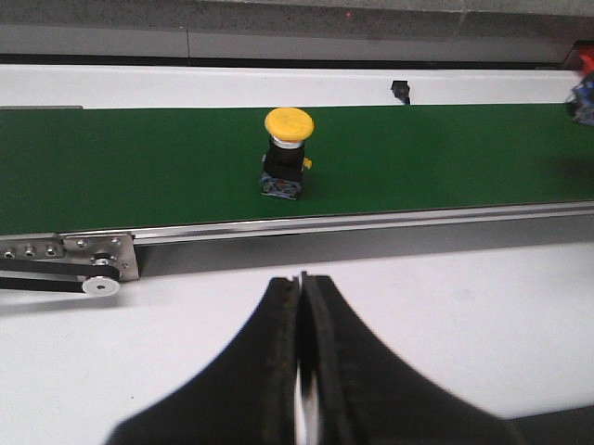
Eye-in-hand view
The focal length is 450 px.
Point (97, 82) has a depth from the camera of 57 centimeters.
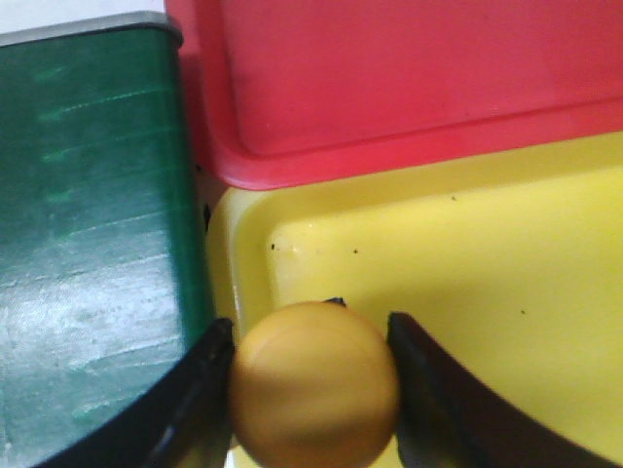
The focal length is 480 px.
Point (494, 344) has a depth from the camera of 23 centimeters.
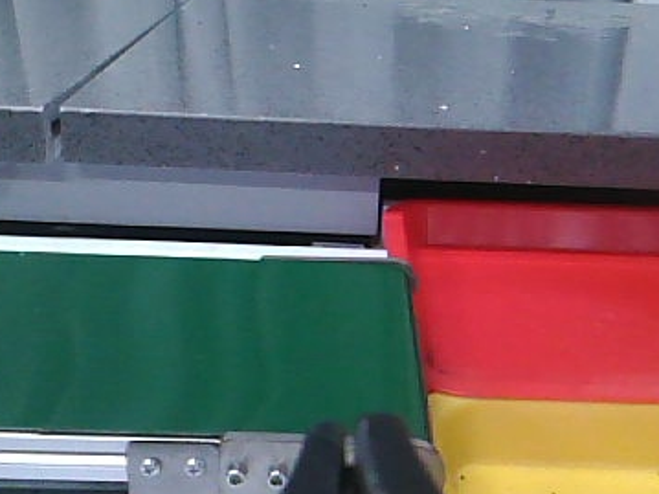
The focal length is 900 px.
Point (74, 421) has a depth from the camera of 33 centimeters.
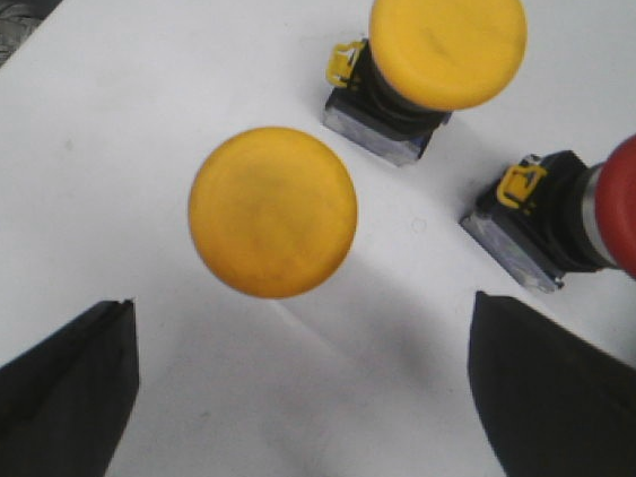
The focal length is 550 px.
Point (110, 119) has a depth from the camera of 19 centimeters.
